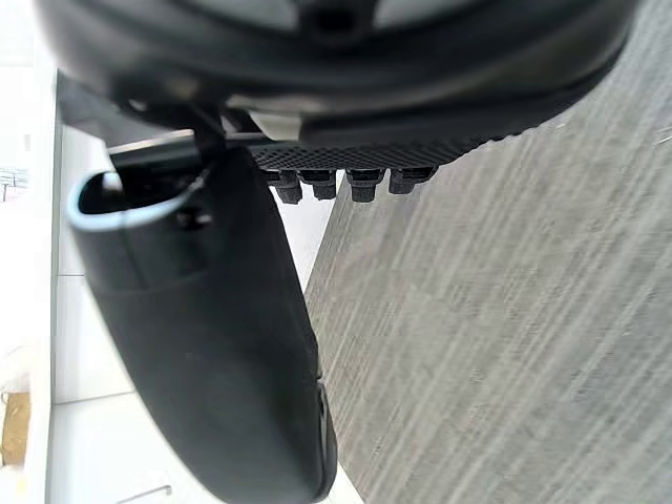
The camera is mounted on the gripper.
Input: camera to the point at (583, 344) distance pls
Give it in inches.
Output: 21.9 in.
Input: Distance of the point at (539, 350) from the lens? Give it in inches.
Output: 24.0 in.
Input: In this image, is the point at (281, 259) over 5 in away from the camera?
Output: No.
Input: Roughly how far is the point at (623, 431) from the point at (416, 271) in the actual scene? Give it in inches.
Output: 19.1 in.
